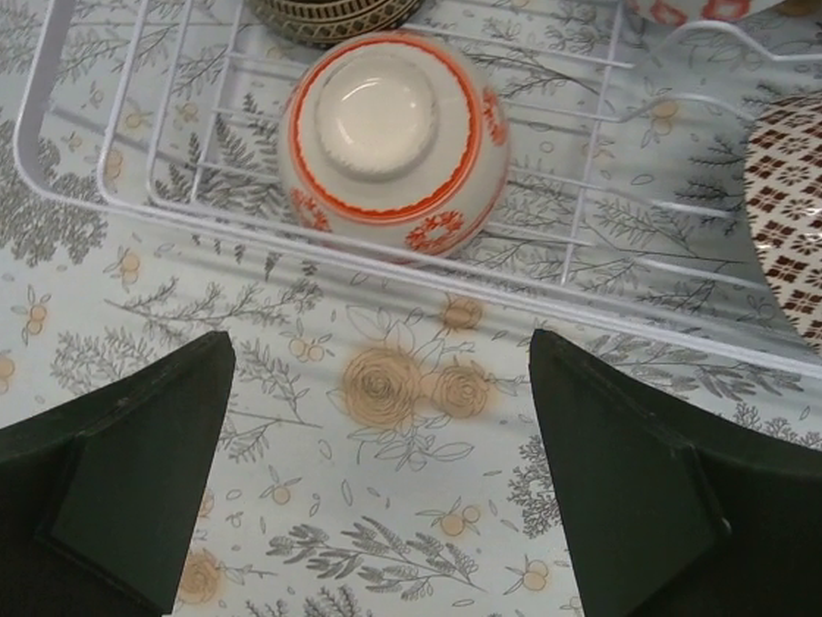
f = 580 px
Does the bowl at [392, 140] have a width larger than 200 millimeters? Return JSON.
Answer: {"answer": false}
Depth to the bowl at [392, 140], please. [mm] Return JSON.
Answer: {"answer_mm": 222}
